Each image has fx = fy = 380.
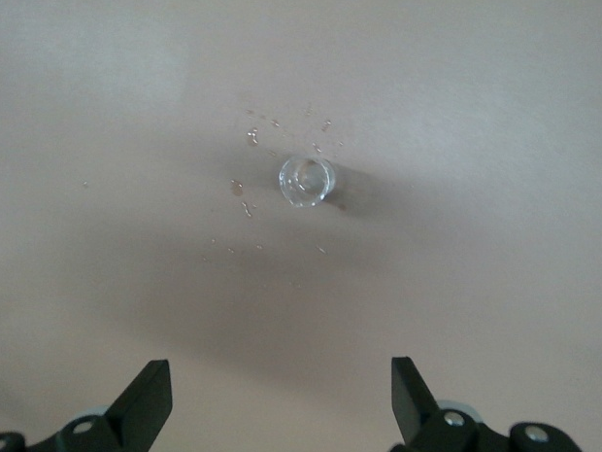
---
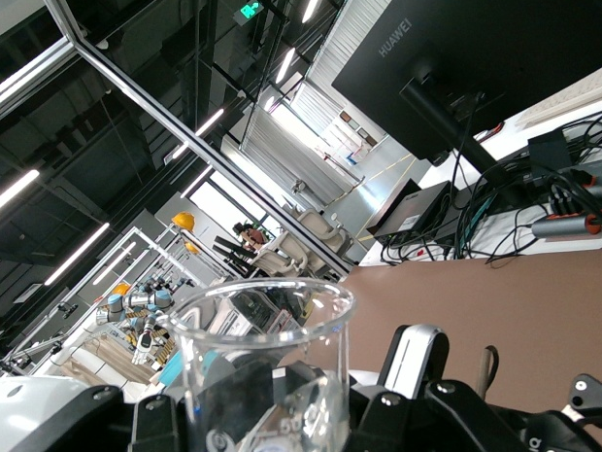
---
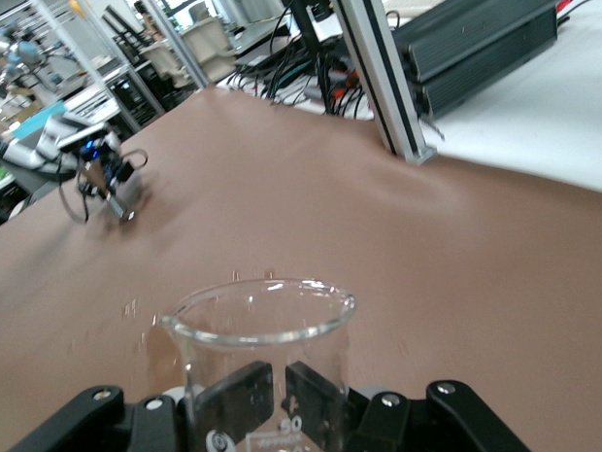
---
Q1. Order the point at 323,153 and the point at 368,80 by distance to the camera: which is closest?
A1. point at 368,80

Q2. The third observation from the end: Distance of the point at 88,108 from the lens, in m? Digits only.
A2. 0.48

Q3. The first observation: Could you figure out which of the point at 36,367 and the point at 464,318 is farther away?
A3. point at 36,367

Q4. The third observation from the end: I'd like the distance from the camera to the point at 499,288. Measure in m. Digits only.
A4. 0.40

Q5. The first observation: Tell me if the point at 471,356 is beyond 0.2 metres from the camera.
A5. yes

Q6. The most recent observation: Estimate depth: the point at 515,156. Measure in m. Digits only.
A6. 0.45

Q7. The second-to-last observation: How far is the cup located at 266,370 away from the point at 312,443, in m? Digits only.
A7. 0.02

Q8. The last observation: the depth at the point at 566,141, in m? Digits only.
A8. 0.43

